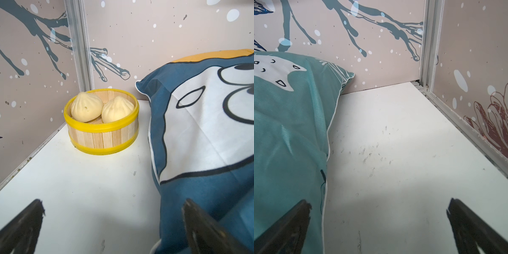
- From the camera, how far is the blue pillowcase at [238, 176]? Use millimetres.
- around 100 millimetres
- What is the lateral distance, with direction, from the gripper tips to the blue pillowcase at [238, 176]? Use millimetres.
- right: 90 millimetres
